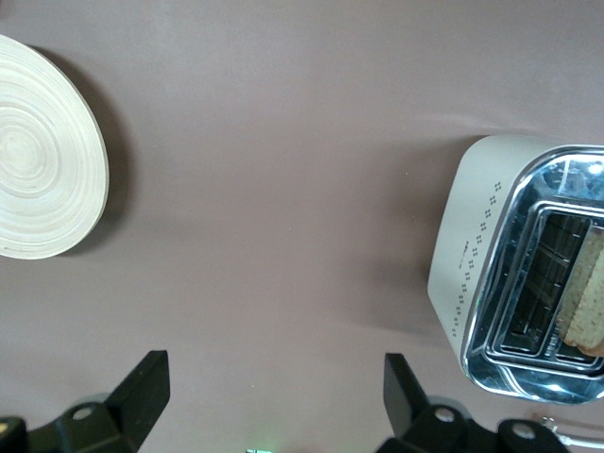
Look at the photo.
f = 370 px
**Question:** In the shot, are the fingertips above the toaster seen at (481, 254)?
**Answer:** No.

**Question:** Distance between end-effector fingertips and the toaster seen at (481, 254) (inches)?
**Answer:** Roughly 10.1 in.

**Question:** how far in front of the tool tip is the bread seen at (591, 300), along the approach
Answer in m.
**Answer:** It's 0.144 m.

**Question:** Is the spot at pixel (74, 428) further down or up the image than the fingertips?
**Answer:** In the image, the spot at pixel (74, 428) appears further down.

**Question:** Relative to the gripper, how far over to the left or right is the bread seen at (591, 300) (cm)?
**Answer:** For the bread seen at (591, 300): 25.9 cm to the right.

